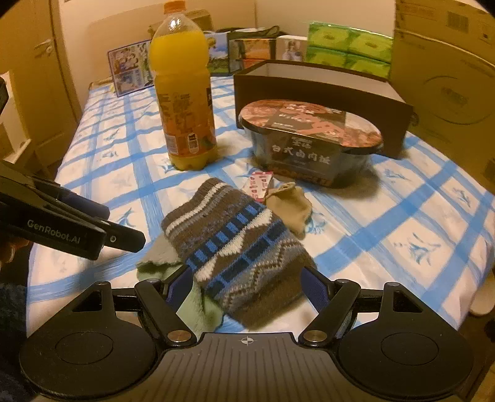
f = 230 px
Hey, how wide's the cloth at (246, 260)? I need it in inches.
3.7 inches
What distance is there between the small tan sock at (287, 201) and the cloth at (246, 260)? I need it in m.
0.098 meters
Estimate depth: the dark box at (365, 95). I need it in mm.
322 millimeters
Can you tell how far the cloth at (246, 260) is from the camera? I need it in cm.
19.6 centimeters
